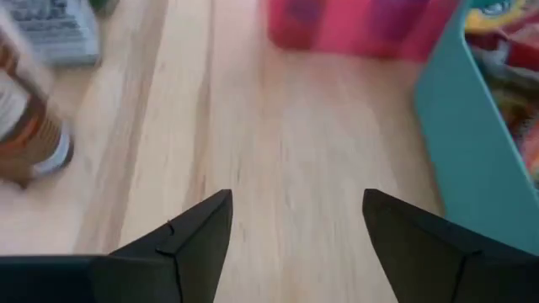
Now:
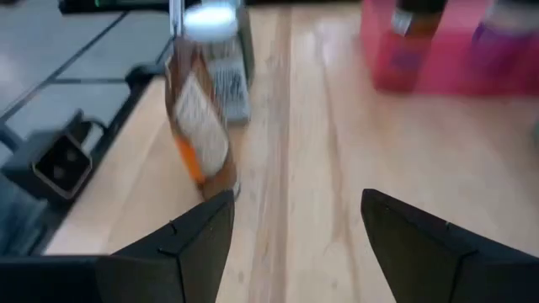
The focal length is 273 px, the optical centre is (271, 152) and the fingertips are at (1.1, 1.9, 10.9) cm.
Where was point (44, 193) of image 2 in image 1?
out of view
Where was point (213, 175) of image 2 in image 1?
[1, 139]
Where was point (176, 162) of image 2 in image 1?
out of view
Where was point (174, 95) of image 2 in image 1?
out of view
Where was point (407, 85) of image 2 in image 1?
[303, 39]
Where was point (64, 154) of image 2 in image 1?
out of view
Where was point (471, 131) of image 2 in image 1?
[357, 95]
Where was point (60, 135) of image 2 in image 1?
out of view
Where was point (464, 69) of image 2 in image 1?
[359, 27]
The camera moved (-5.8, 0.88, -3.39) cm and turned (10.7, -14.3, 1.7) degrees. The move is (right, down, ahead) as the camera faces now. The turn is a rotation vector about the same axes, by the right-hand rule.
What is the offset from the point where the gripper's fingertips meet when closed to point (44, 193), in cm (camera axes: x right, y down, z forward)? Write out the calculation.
In image 1: out of view, so can't triangulate
Estimated depth ~ 21.6 cm
Right of the camera ~ -18.3 cm
Down from the camera ~ 3.2 cm
Offset = (right, down, depth) - fingertips = (-18.3, 3.2, 21.6) - (1.1, 1.9, 10.9) = (-19.4, 1.3, 10.7) cm
Between the fingers? no
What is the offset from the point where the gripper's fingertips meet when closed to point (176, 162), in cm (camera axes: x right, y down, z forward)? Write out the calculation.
In image 1: out of view, so can't triangulate
Estimated depth ~ 26.3 cm
Right of the camera = (x - centre x) * depth / focal length = (176 - 271) * 26.3 / 273 = -9.2 cm
Down from the camera = (y - centre y) * depth / focal length = (162 - 152) * 26.3 / 273 = 1.0 cm
Offset = (right, down, depth) - fingertips = (-9.2, 1.0, 26.3) - (1.1, 1.9, 10.9) = (-10.3, -0.9, 15.4) cm
Between the fingers? no
